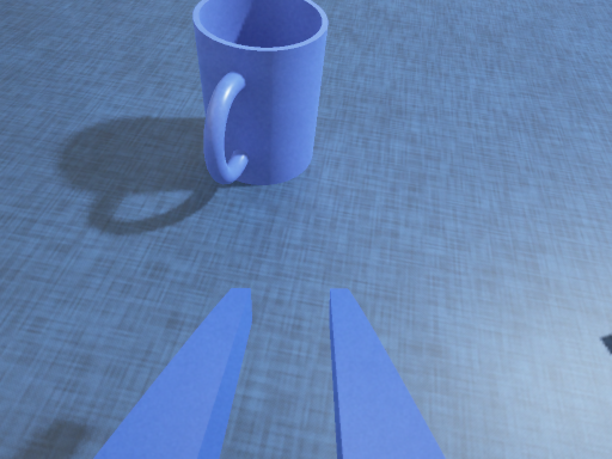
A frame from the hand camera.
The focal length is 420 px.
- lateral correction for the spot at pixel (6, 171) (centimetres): 18 left
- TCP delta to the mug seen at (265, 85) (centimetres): 2 left, 6 up, 10 forward
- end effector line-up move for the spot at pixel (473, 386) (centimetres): 8 right, 7 down
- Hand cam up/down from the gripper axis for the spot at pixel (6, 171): up
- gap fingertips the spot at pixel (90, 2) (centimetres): 41
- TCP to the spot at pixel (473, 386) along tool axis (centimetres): 4
